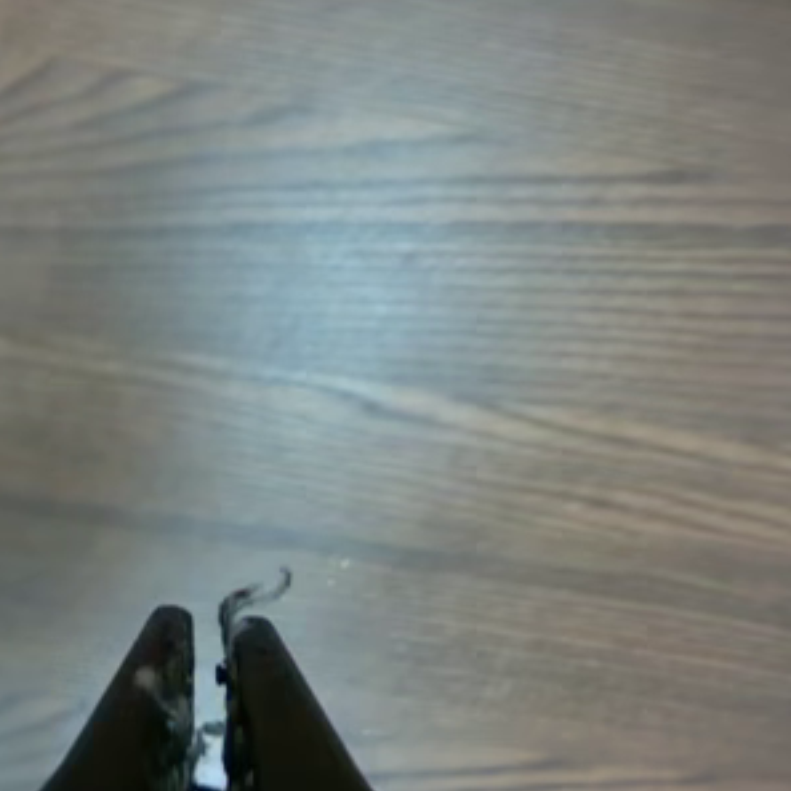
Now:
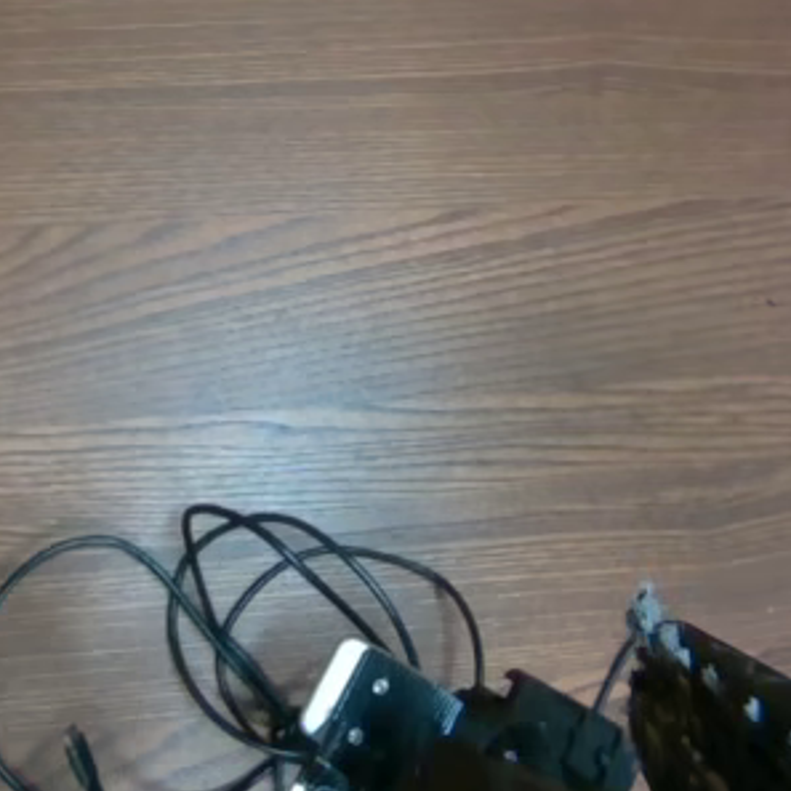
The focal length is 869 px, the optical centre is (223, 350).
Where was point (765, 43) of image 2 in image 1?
out of view
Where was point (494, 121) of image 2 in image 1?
[771, 51]
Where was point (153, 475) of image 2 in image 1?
[196, 428]
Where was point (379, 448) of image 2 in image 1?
[482, 458]
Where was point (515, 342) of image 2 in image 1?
[696, 364]
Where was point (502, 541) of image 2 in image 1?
[596, 602]
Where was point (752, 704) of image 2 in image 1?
on the gripper
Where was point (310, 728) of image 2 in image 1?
out of view
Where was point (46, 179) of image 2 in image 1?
[144, 5]
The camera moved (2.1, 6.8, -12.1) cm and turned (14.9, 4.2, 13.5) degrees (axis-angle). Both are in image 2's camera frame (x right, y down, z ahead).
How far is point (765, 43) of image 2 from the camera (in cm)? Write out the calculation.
In image 1: out of view, so can't triangulate
Estimated depth ~ 61.1 cm
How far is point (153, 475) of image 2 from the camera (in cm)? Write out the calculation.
In image 1: (196, 428)
Lens distortion: small
With the camera's turn undone = (196, 428) rotated by (-14.9, -4.2, -13.5) degrees = (177, 678)
Parallax in y = 678 - 475 = 203 px
Pixels from centre = 678 - 350 = 328 px
Depth = (focal length * move down - pixels from centre * move ahead) / parallax = (869 * 6.8 - 328 * (-12.1)) / 203 = (5909.2 - (-3968.8)) / 203 = 9878 / 203 = 48.7 cm
